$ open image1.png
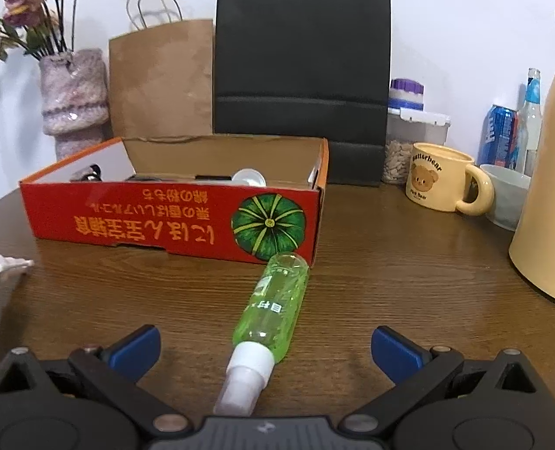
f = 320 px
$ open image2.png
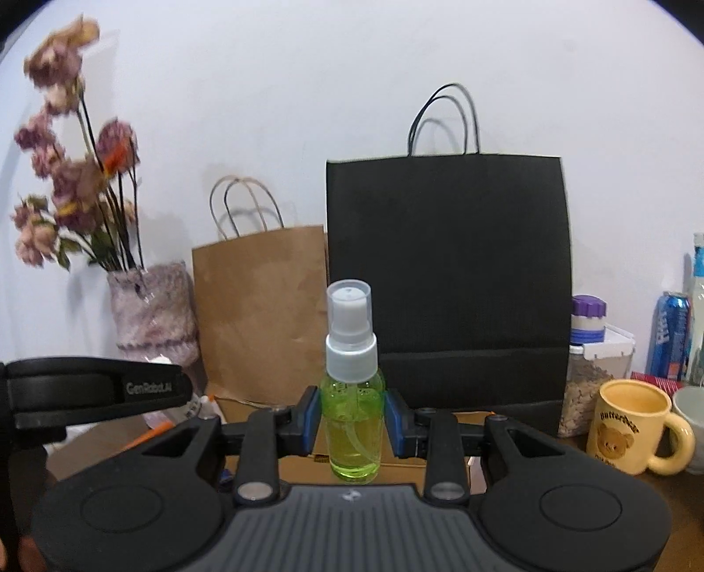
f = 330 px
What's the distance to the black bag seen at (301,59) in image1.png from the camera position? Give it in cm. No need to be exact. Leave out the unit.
43

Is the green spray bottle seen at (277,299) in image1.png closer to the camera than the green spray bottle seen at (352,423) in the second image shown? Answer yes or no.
no

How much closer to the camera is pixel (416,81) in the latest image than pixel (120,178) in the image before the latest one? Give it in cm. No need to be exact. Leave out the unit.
10

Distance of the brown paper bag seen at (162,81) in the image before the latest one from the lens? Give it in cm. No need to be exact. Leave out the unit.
48

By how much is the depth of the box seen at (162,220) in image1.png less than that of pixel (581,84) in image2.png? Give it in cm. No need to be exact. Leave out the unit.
5

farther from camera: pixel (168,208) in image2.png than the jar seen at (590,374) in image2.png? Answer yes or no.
yes

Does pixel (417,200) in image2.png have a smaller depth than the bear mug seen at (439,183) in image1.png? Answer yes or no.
yes

